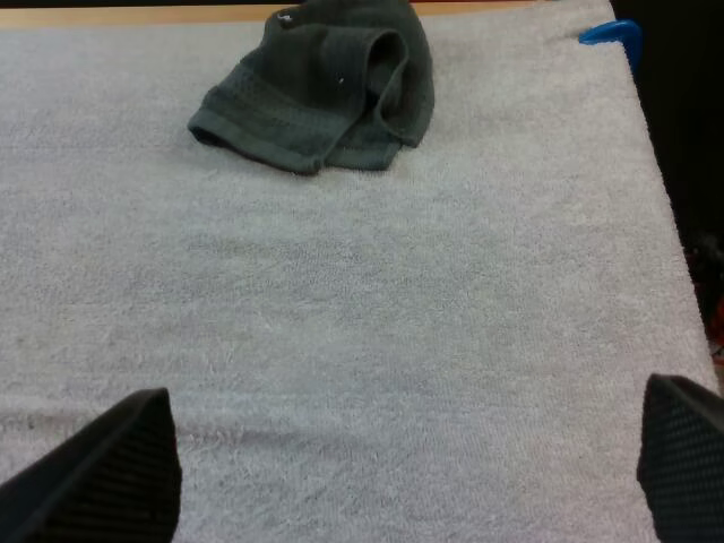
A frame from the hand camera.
Give me the range from the camera to point (513, 95).
55.7 cm
Give me the range from the camera to point (519, 95).
55.6 cm
Give me the range from the camera to point (459, 318).
40.6 cm
Give me the range from the camera to point (229, 306).
42.3 cm
